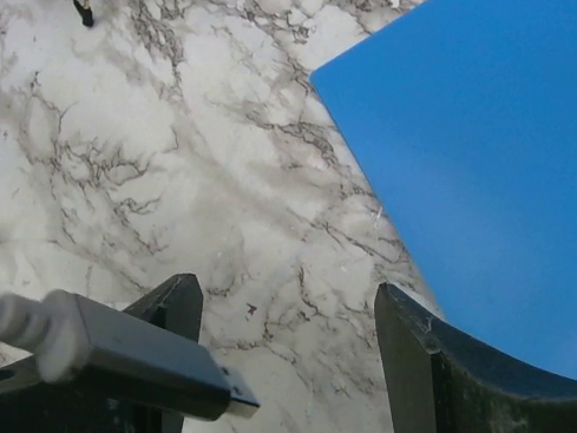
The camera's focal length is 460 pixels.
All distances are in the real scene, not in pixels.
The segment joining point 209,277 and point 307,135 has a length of 101 mm.
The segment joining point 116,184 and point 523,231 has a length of 248 mm.
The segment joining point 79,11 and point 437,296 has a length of 334 mm.
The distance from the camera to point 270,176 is 272 mm.
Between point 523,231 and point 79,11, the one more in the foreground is point 523,231.
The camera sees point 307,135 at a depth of 270 mm.
